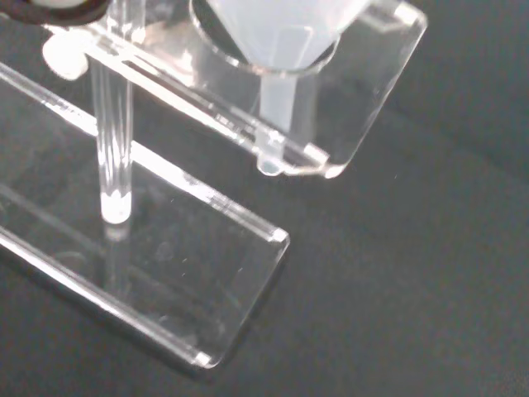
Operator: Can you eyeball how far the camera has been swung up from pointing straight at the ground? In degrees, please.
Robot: 33 deg.
